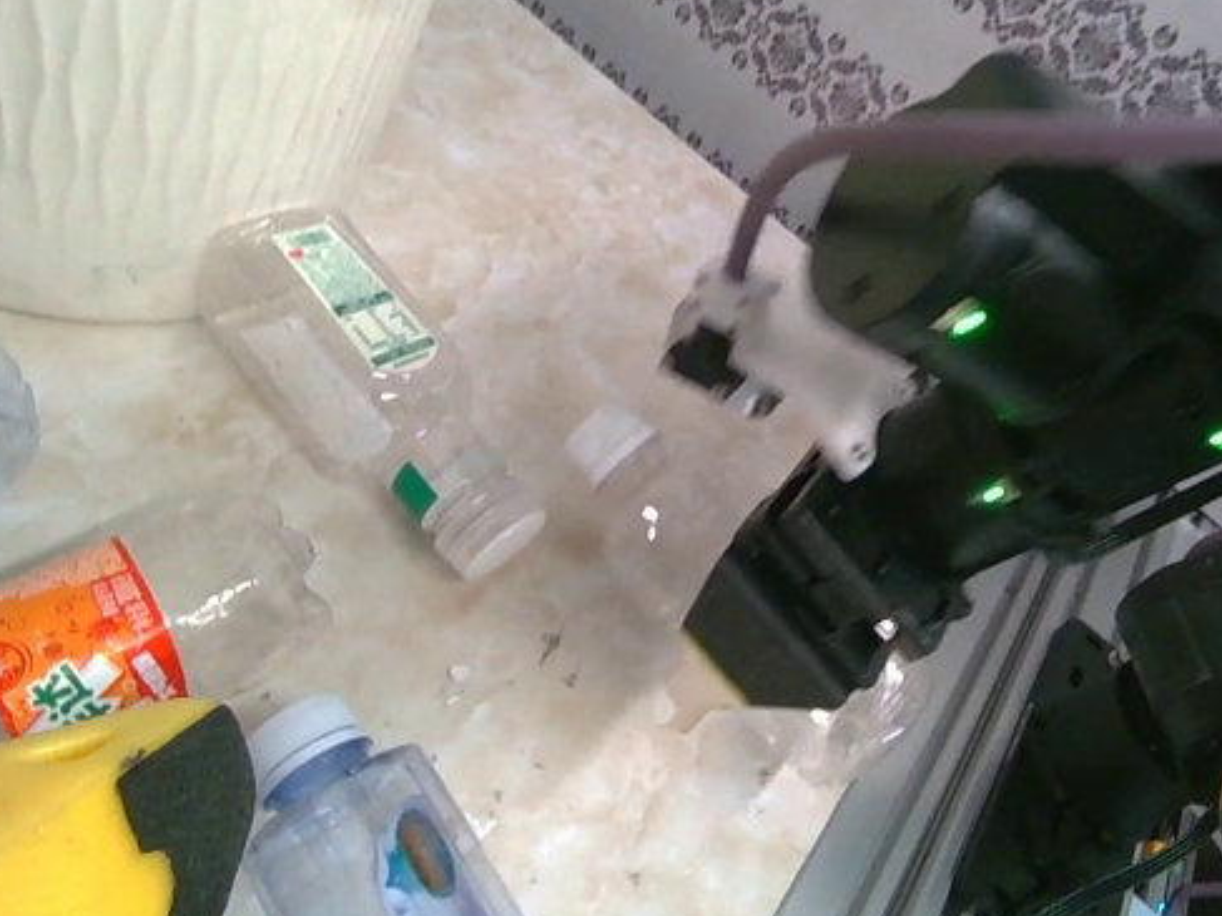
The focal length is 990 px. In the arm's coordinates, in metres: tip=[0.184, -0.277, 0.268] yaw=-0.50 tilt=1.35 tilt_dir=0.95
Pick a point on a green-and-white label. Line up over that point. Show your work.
Green-and-white label: at (380, 324)
Where the gripper would land: below the picture
Gap right in the picture ≈ -0.057 m
Gap up in the picture ≈ 0.255 m
Picture right, in the arm's axes = (cos(yaw), sin(yaw)) = (cos(-0.50), sin(-0.50)) = (0.878, -0.479)
Picture up, in the arm's axes = (-sin(yaw), cos(yaw)) = (0.479, 0.878)
Move = gap right · picture right + gap up · picture up = -0.057 · (0.878, -0.479) + 0.255 · (0.479, 0.878) = (0.072, 0.251) m
Goal = tip + move = (0.184, -0.277) + (0.072, 0.251) = (0.256, -0.026) m
Distance to move = √(0.072² + 0.251²) = 0.261 m
Lined up before moving (within 0.02 m)? 0.261 ≥ 0.02, so no
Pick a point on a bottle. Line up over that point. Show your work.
Bottle: at (307, 312)
Where the gripper would land: below the picture
Gap right in the picture ≈ -0.083 m
Gap up in the picture ≈ 0.253 m
Picture right, in the arm's axes = (cos(yaw), sin(yaw)) = (cos(-0.50), sin(-0.50)) = (0.878, -0.479)
Picture up, in the arm's axes = (-sin(yaw), cos(yaw)) = (0.479, 0.878)
Move = gap right · picture right + gap up · picture up = -0.083 · (0.878, -0.479) + 0.253 · (0.479, 0.878) = (0.048, 0.262) m
Goal = tip + move = (0.184, -0.277) + (0.048, 0.262) = (0.232, -0.015) m
Distance to move = √(0.048² + 0.262²) = 0.266 m
Lined up before moving (within 0.02 m)? 0.266 ≥ 0.02, so no
